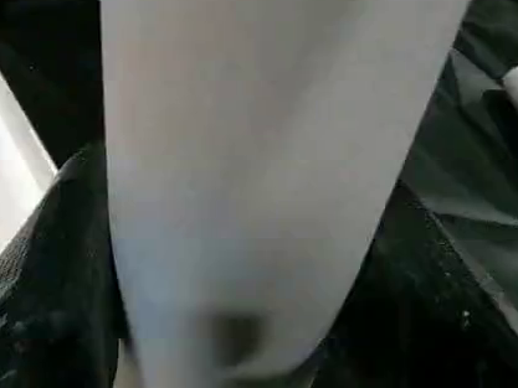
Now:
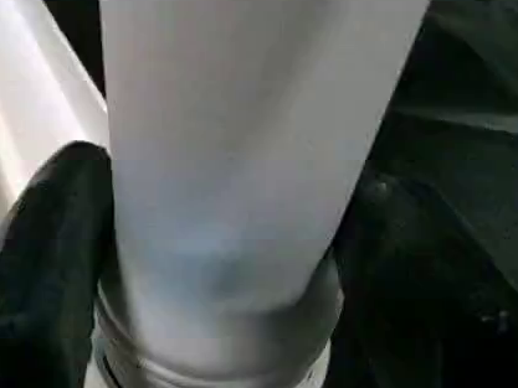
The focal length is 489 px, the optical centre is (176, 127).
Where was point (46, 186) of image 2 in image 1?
on the gripper
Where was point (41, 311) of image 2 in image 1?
on the gripper
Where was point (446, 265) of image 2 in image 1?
on the gripper
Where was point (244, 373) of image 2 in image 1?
out of view
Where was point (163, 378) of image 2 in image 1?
out of view
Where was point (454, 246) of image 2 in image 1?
on the gripper
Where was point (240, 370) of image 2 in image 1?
out of view
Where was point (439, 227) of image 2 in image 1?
on the gripper
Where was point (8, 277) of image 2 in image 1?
on the gripper
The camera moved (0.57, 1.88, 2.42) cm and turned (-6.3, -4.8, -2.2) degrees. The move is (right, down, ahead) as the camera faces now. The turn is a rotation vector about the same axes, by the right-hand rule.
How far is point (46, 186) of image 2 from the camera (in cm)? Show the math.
Same point in image 1: it moves with the camera, so can't triangulate
Estimated depth ≈ 7.6 cm
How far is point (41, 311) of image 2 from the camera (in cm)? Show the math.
Same point in image 1: it moves with the camera, so can't triangulate
Estimated depth ≈ 5.7 cm
